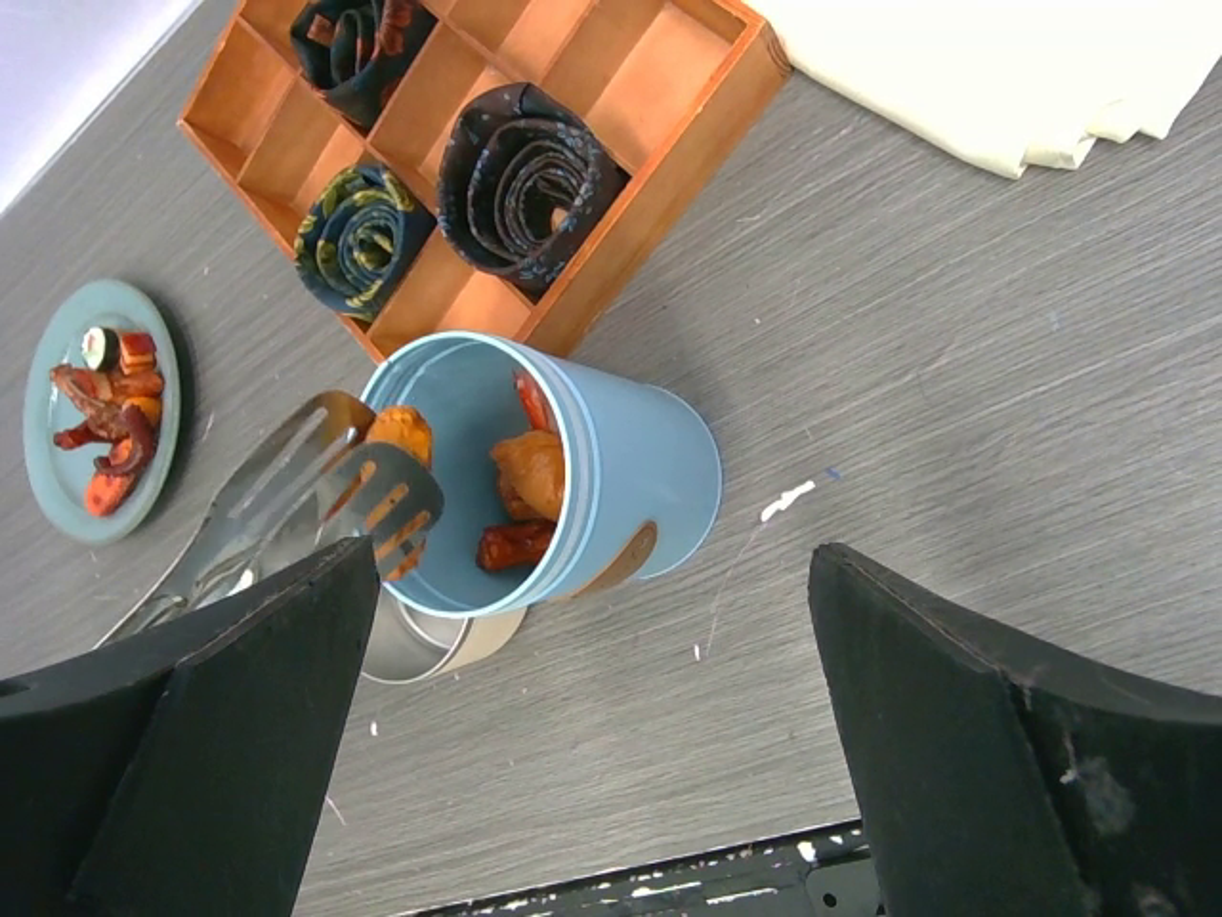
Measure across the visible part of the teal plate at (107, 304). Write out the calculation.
Actual size ~ 21.7 cm
Edges: (80, 541), (123, 282)
Size in the image = sqrt((123 - 80)**2 + (541 - 282)**2) = 263 px
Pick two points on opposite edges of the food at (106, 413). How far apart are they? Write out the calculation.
Actual size ~ 14.7 cm
Edges: (106, 329), (106, 514)
Size in the image = 514 - 329 = 185 px
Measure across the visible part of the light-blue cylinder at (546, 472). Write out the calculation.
Actual size ~ 9.1 cm
Edges: (529, 347), (564, 595)
Size in the image = sqrt((564 - 529)**2 + (595 - 347)**2) = 250 px
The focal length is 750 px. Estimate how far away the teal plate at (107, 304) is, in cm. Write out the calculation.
Depth = focal length * actual size / size in the image = 750 * 21.7 / 263 = 61.9 cm
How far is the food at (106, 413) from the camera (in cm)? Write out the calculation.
Depth = focal length * actual size / size in the image = 750 * 14.7 / 185 = 59.6 cm
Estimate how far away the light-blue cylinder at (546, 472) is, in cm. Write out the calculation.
Depth = focal length * actual size / size in the image = 750 * 9.1 / 250 = 27.3 cm
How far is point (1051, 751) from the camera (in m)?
0.068
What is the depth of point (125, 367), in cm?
58.1
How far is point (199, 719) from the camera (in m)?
0.087
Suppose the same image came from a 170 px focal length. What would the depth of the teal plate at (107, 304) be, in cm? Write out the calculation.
Depth = focal length * actual size / size in the image = 170 * 21.7 / 263 = 14.0 cm
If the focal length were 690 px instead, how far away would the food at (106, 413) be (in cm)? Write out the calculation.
Depth = focal length * actual size / size in the image = 690 * 14.7 / 185 = 54.8 cm
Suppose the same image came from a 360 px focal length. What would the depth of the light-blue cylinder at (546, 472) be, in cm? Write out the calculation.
Depth = focal length * actual size / size in the image = 360 * 9.1 / 250 = 13.1 cm
